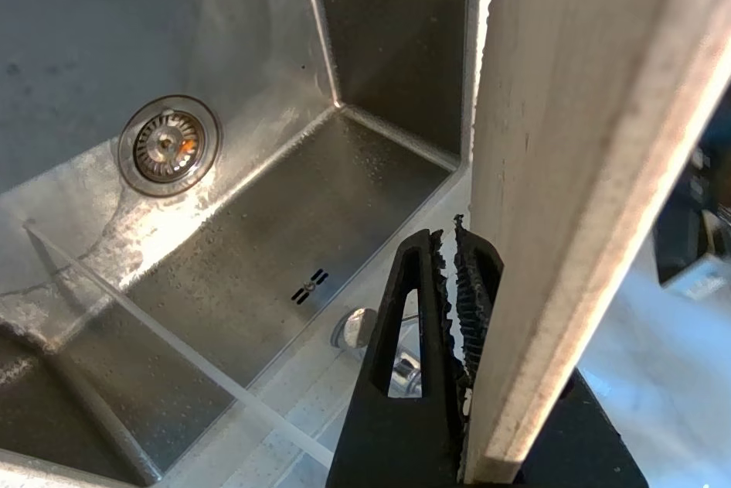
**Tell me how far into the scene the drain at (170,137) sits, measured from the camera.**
Approximately 0.531 meters

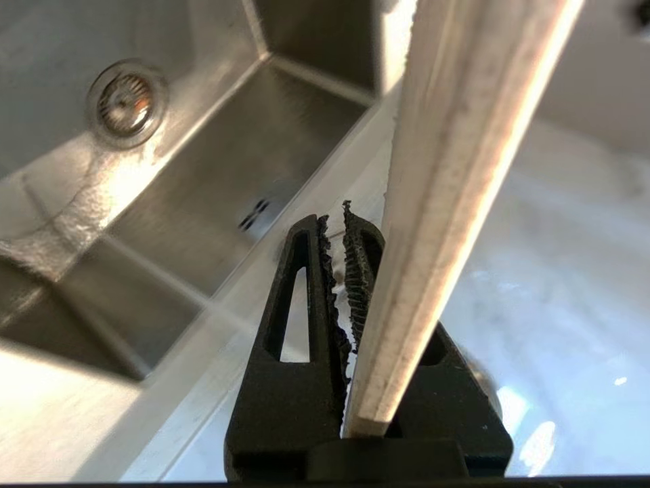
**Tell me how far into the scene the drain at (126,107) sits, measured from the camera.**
Approximately 0.556 meters

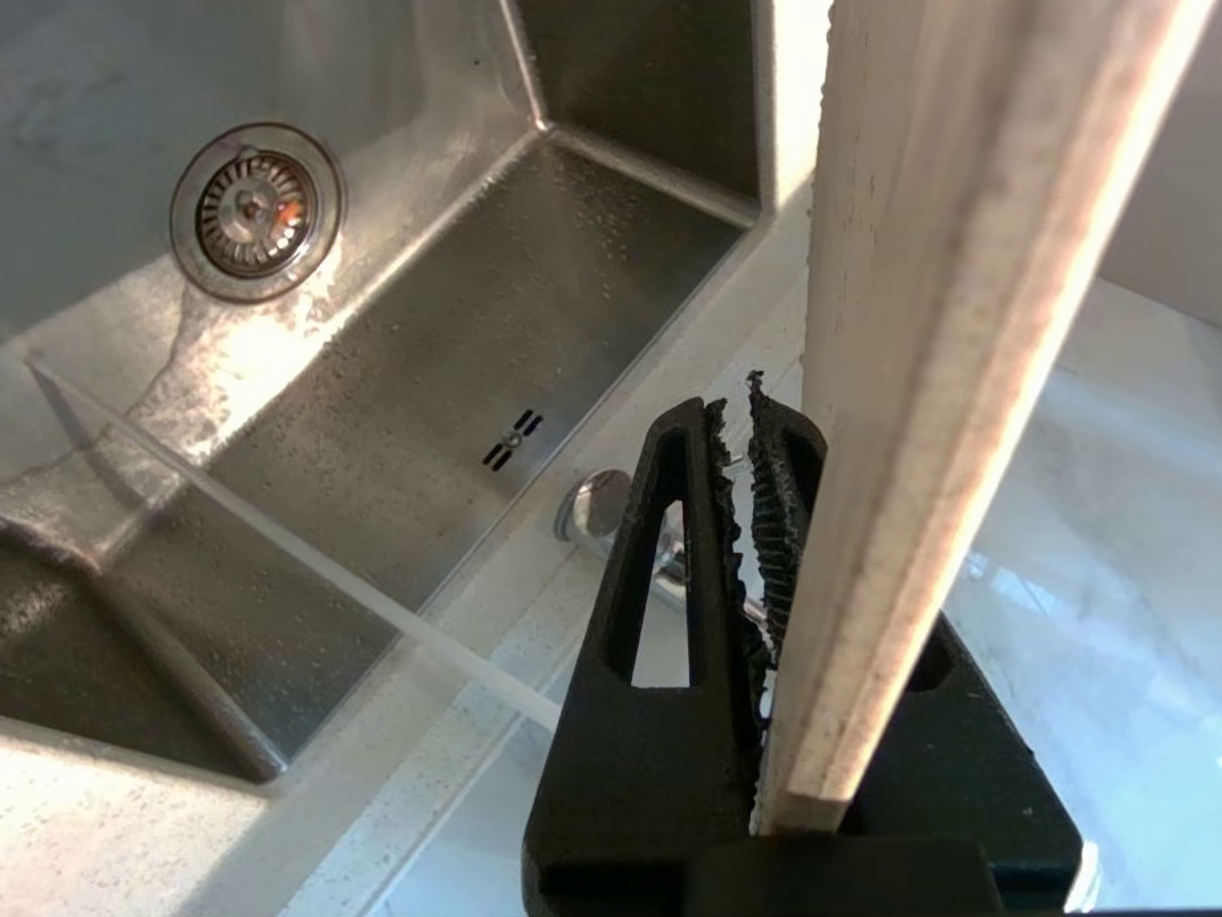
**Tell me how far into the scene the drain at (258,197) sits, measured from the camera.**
Approximately 0.533 meters

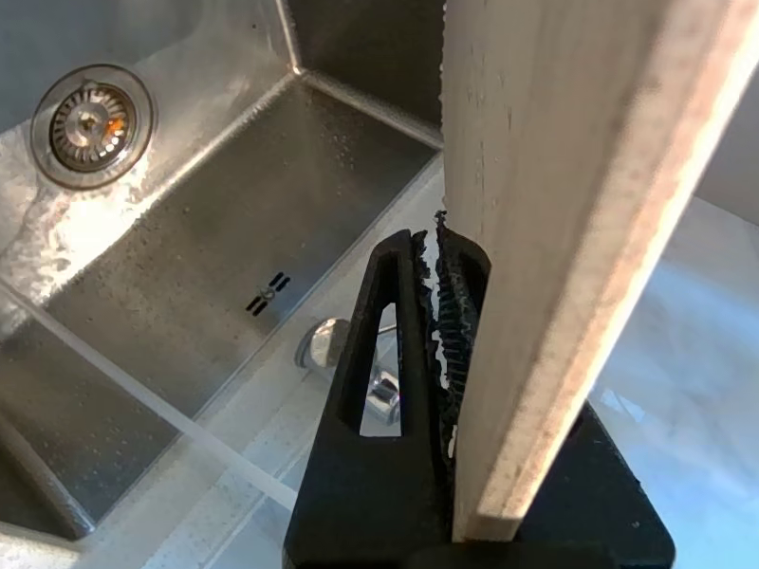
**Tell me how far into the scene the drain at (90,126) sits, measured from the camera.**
Approximately 0.536 meters

